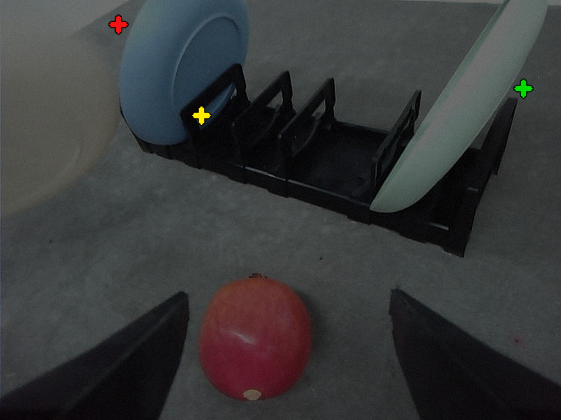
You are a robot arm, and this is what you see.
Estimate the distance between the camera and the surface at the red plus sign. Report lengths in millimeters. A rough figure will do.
829
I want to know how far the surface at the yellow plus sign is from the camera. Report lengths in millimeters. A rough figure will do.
456
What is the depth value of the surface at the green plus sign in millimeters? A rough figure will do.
460
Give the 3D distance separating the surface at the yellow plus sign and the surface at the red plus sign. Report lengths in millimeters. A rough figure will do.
531
